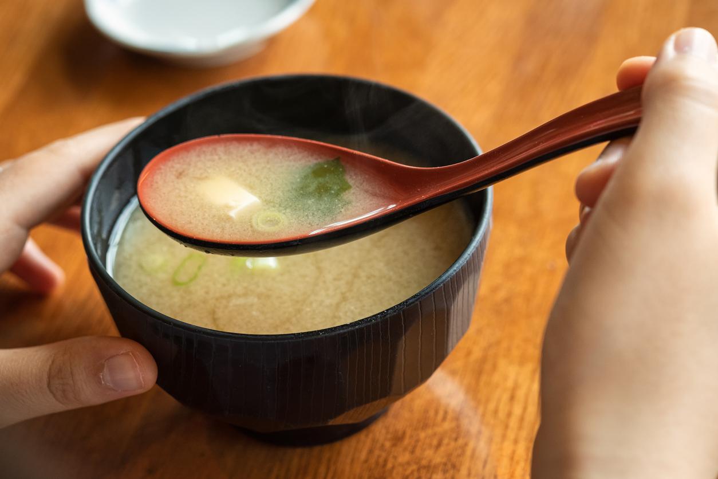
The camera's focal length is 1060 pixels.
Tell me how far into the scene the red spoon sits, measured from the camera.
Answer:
Roughly 305mm.
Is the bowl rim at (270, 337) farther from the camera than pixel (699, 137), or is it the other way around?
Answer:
The bowl rim at (270, 337).
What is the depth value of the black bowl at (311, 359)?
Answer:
Roughly 274mm.
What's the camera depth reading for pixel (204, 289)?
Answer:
Roughly 346mm.
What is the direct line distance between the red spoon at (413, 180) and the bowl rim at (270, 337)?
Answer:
Roughly 67mm.
